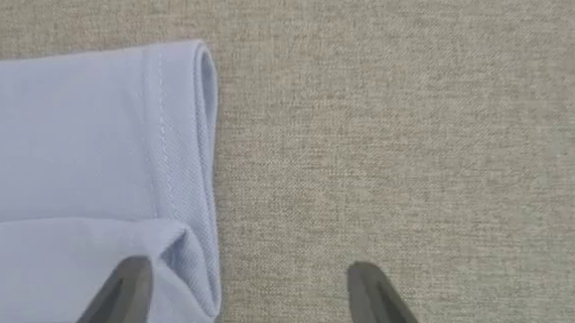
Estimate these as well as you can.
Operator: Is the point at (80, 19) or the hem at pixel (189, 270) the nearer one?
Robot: hem at pixel (189, 270)
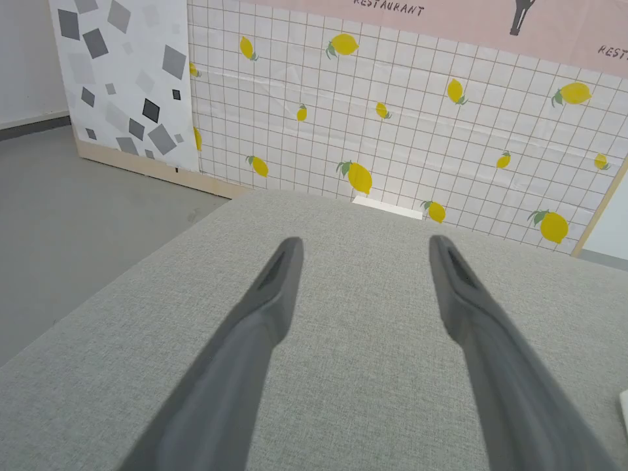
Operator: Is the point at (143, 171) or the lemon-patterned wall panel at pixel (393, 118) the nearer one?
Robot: lemon-patterned wall panel at pixel (393, 118)
